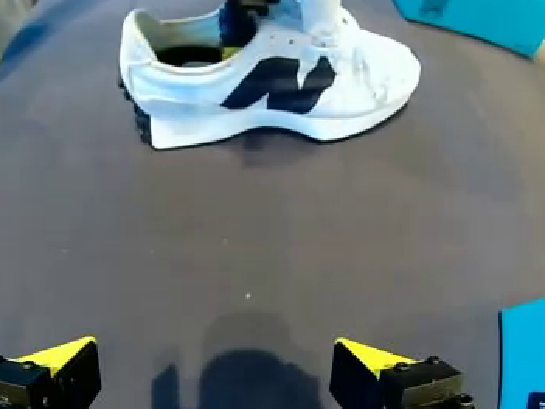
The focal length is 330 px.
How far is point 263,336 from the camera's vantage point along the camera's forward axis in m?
0.234

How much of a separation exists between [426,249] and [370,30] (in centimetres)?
29.8

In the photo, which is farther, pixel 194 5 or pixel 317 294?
pixel 194 5

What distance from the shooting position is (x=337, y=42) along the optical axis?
237 millimetres

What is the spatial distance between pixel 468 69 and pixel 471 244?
26.8 centimetres

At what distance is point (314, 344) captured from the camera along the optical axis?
23.4 cm

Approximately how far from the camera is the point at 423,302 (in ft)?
0.827

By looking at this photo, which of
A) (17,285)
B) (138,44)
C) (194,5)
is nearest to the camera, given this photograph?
(138,44)

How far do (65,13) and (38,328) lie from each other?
0.495 m

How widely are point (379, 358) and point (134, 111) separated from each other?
31.1 centimetres

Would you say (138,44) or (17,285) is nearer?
(138,44)

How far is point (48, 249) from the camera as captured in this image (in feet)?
0.809

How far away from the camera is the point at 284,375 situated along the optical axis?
22.3cm

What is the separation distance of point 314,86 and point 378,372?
0.230 meters

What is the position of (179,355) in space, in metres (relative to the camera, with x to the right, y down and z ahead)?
(-0.068, 0.115, 0.223)

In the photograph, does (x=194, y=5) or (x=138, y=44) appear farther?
(x=194, y=5)

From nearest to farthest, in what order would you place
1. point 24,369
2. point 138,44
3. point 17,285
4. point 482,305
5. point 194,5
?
point 24,369 → point 138,44 → point 17,285 → point 482,305 → point 194,5

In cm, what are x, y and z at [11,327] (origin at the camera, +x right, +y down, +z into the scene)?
(-23.5, 11.2, 21.3)

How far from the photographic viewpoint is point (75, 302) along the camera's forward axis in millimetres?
231

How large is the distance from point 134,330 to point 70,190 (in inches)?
5.92

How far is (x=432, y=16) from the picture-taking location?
0.397 m

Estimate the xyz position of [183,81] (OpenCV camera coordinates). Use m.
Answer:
(-0.064, -0.094, 0.229)

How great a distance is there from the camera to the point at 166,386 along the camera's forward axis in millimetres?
212
